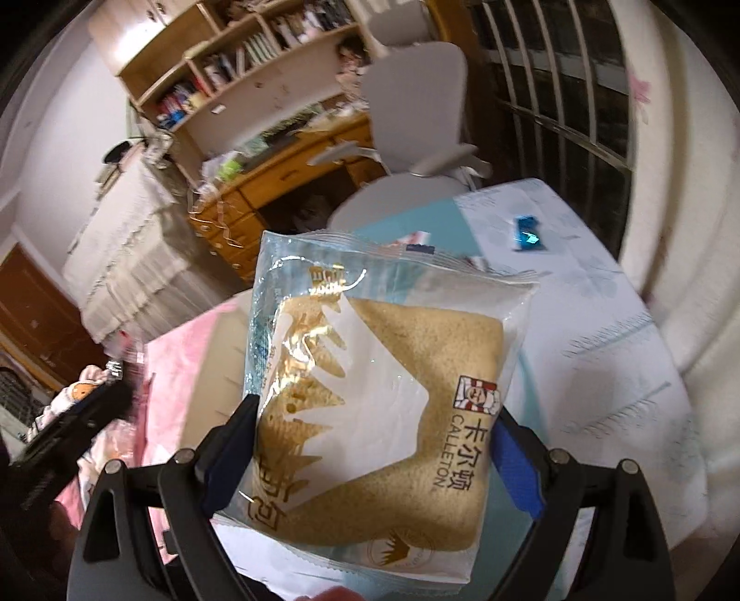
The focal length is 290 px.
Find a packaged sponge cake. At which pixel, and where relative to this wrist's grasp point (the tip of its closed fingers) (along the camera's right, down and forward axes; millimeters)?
(384,384), offset (3, -14, -34)

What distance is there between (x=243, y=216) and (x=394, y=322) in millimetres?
1383

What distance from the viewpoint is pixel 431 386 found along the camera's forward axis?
0.094 meters

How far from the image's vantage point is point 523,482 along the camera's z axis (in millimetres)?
68

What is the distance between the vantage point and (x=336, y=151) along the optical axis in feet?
3.136

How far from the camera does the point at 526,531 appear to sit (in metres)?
0.183

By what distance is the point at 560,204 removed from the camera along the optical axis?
40.1cm

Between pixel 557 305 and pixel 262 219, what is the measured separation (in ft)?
4.404

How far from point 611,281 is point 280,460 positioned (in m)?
0.429

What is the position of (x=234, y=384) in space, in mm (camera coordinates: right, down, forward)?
(-228, 110, 423)

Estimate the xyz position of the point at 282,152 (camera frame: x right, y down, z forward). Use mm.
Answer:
(-396, -737, 1057)

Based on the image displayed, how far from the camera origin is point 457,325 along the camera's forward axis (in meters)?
0.099

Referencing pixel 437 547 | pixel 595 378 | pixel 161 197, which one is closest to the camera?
pixel 437 547

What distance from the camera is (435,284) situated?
11.1cm

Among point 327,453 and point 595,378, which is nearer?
point 327,453

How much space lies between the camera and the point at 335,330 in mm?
101

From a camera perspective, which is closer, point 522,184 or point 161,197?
point 522,184

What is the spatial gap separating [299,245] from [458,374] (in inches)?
3.54
